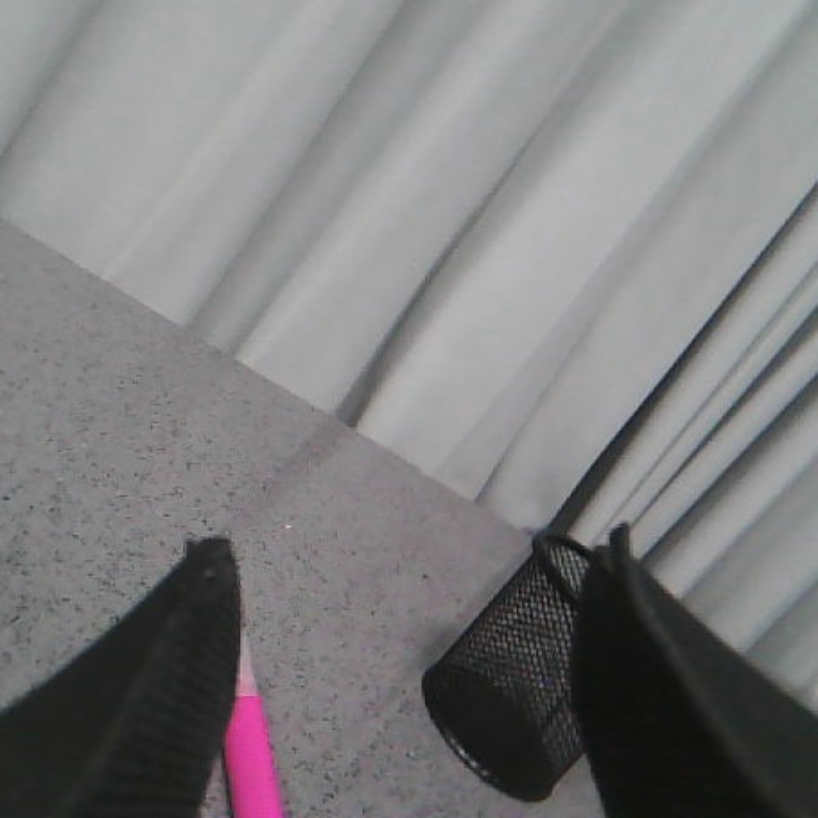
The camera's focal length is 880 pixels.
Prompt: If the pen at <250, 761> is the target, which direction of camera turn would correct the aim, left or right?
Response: left

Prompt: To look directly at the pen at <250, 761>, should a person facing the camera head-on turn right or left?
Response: right

